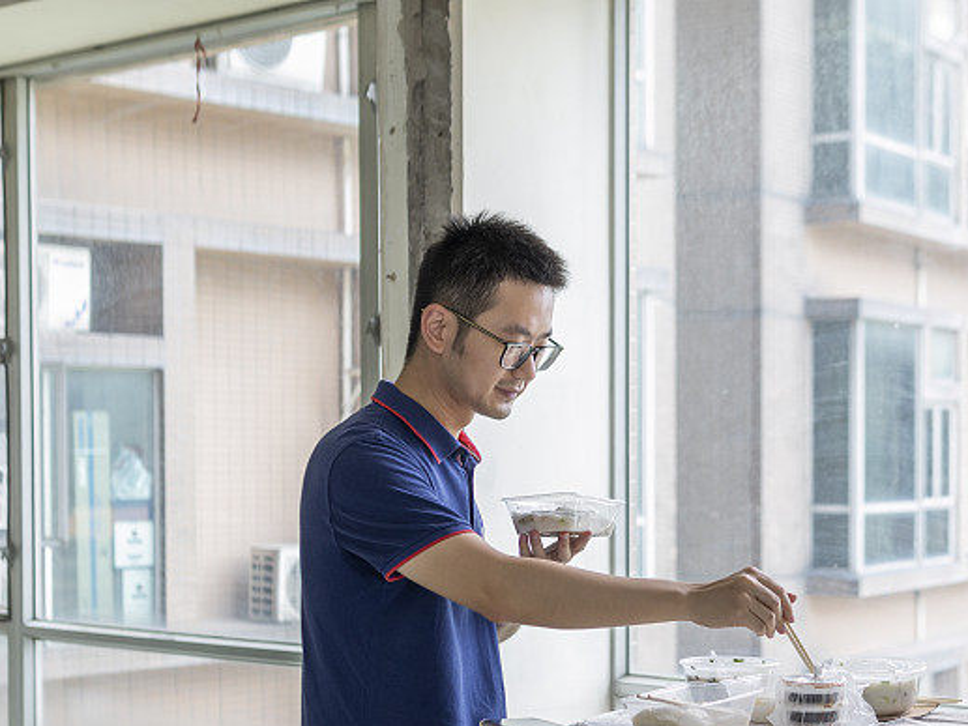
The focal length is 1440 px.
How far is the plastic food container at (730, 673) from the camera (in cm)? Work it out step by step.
Opposite edges: (679, 667), (777, 667)
Real size ~ 13.2 cm
Size in pixels = 777 - 679 = 98 px
Depth = focal length * real size / size in pixels = 1440 * 13.2 / 98 = 194.0 cm
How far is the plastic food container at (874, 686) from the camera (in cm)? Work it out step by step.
Opposite edges: (837, 667), (923, 667)
Real size ~ 11.4 cm
Size in pixels = 923 - 837 = 86 px
Depth = focal length * real size / size in pixels = 1440 * 11.4 / 86 = 190.9 cm
